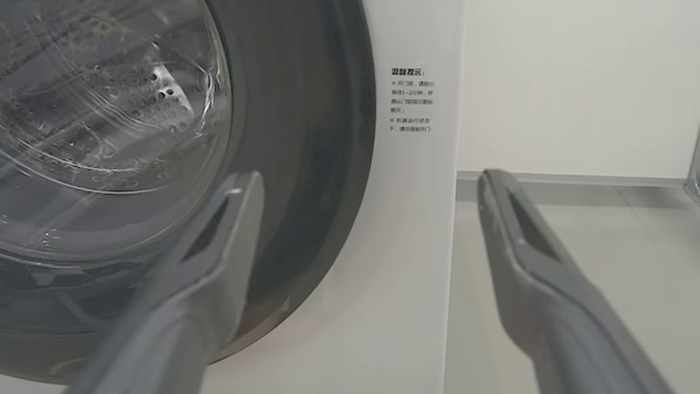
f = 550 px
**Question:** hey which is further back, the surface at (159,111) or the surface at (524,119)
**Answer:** the surface at (524,119)

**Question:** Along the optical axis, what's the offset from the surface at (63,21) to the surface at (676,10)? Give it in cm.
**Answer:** roughly 45.0 centimeters

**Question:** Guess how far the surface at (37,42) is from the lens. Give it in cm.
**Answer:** roughly 44.2 centimeters

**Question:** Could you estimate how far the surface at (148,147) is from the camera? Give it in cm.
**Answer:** roughly 47.3 centimeters

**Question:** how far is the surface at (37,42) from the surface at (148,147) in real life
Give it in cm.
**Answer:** roughly 11.4 centimeters

